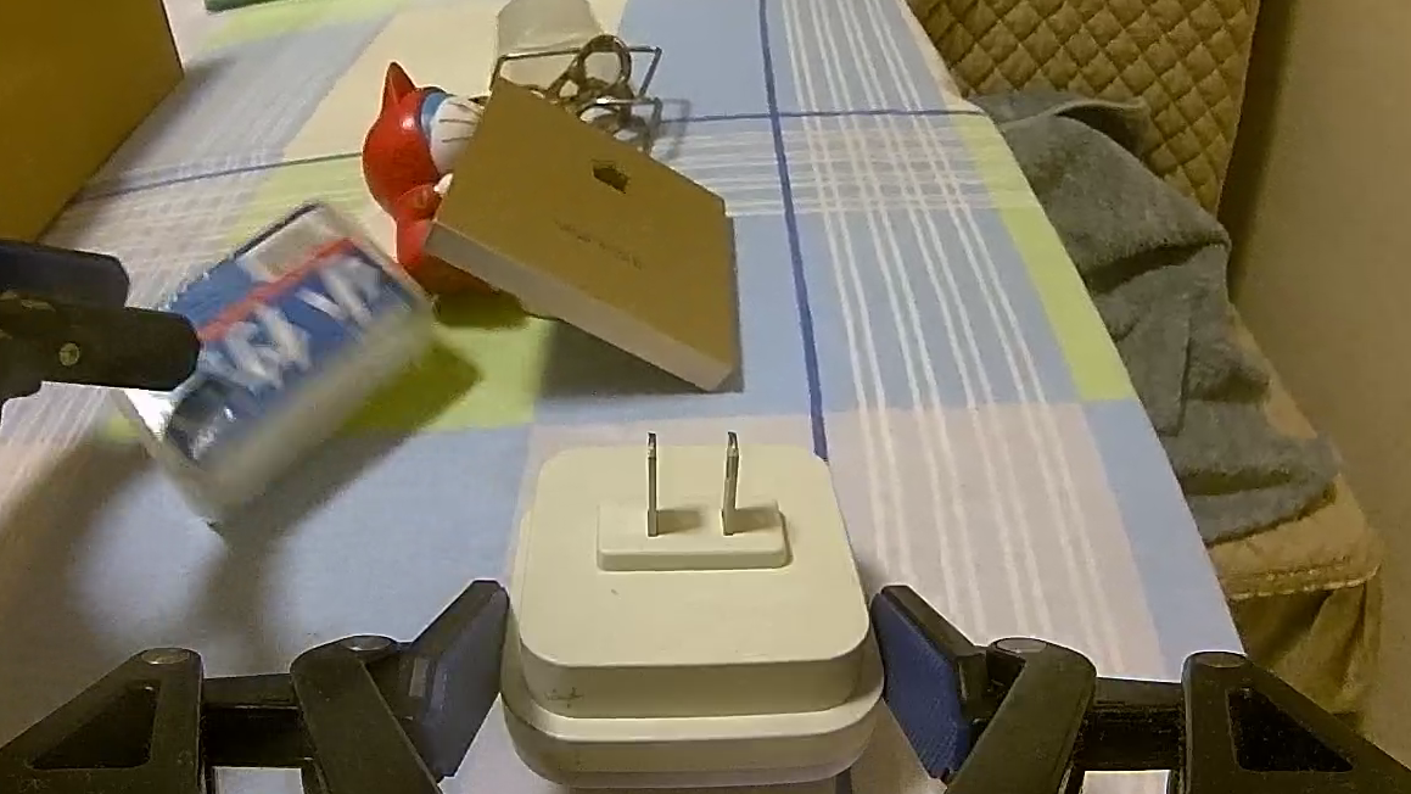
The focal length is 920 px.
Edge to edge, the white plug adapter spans 5 cm.
